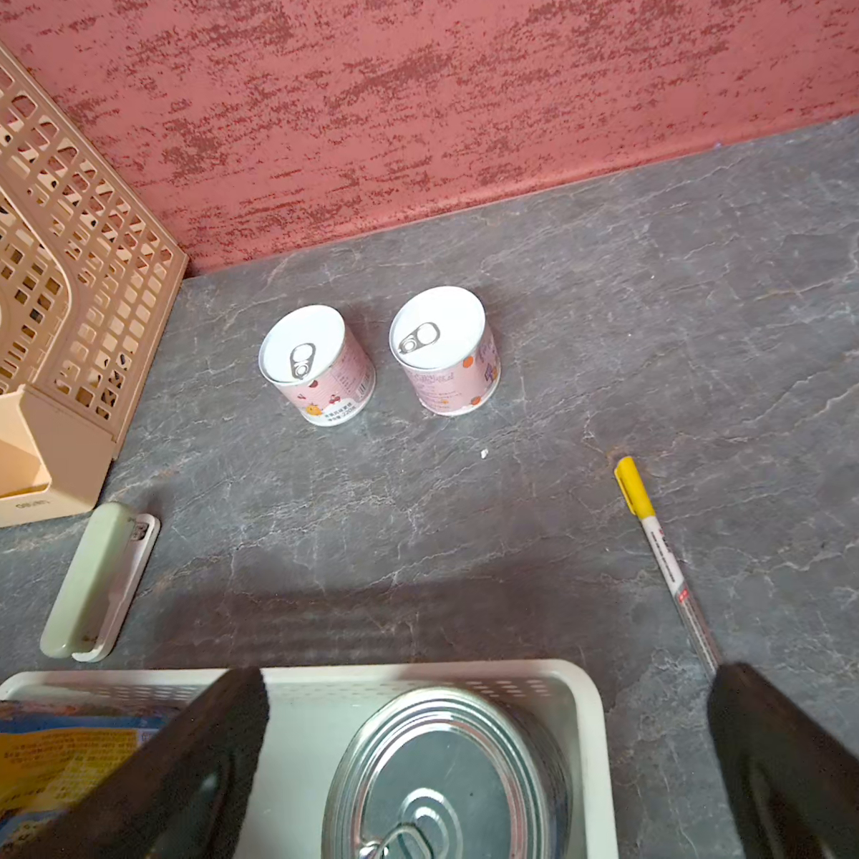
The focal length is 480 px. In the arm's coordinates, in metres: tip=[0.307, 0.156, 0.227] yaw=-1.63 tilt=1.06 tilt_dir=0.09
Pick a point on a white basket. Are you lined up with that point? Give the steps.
White basket: at (304, 753)
Where the gripper would land if lowered vertically: (564, 729)
Error right in the picture ≈ -0.168 m
Error up in the picture ≈ -0.009 m
Picture right, in the arm's axes = (cos(yaw), sin(yaw)) = (cos(-1.63), sin(-1.63)) = (-0.059, -0.998)
Picture up, in the arm's axes = (-sin(yaw), cos(yaw)) = (0.998, -0.059)
Move = error right · picture right + error up · picture up = -0.168 · (-0.059, -0.998) + (-0.009) · (0.998, -0.059) = (0.001, 0.168) m
Target = tip + move = (0.307, 0.156) + (0.001, 0.168) = (0.308, 0.324) m
Length of the move = √(0.001² + 0.168²) = 0.168 m
Lined up (within 0.02 m)? 0.168 ≥ 0.02, so no
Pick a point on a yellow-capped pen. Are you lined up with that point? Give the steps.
Yellow-capped pen: at (628, 478)
Where the gripper would land if lowered vertically: (564, 729)
Error right in the picture ≈ 0.048 m
Error up in the picture ≈ 0.139 m
Picture right, in the arm's axes = (cos(yaw), sin(yaw)) = (cos(-1.63), sin(-1.63)) = (-0.059, -0.998)
Picture up, in the arm's axes = (-sin(yaw), cos(yaw)) = (0.998, -0.059)
Move = error right · picture right + error up · picture up = 0.048 · (-0.059, -0.998) + 0.139 · (0.998, -0.059) = (0.136, -0.056) m
Target = tip + move = (0.307, 0.156) + (0.136, -0.056) = (0.443, 0.100) m
Length of the move = √(0.136² + (-0.056)²) = 0.147 m
Lined up (within 0.02 m)? 0.147 ≥ 0.02, so no
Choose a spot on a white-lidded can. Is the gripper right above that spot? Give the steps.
White-lidded can: at (313, 359)
Where the gripper would land if lowered vertically: (564, 729)
Error right in the picture ≈ -0.177 m
Error up in the picture ≈ 0.234 m
Picture right, in the arm's axes = (cos(yaw), sin(yaw)) = (cos(-1.63), sin(-1.63)) = (-0.059, -0.998)
Picture up, in the arm's axes = (-sin(yaw), cos(yaw)) = (0.998, -0.059)
Move = error right · picture right + error up · picture up = -0.177 · (-0.059, -0.998) + 0.234 · (0.998, -0.059) = (0.244, 0.163) m
Target = tip + move = (0.307, 0.156) + (0.244, 0.163) = (0.551, 0.319) m
Length of the move = √(0.244² + 0.163²) = 0.293 m
Lined up (within 0.02 m)? 0.293 ≥ 0.02, so no
